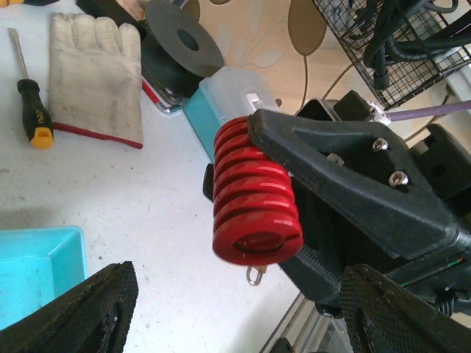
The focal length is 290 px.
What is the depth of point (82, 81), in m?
0.427
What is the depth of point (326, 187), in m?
0.100
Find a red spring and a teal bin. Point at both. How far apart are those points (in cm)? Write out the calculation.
Red spring: pixel (257, 229), depth ≈ 8.8 cm
Teal bin: pixel (43, 264), depth ≈ 29.7 cm
Difference in the image plane ≈ 22.5 cm
Depth difference = 29.7 - 8.8 = 20.9 cm
Total distance = √(difference in the image plane² + depth difference²) = √(22.5² + 20.9²) = 30.7 cm
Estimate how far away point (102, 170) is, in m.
0.399
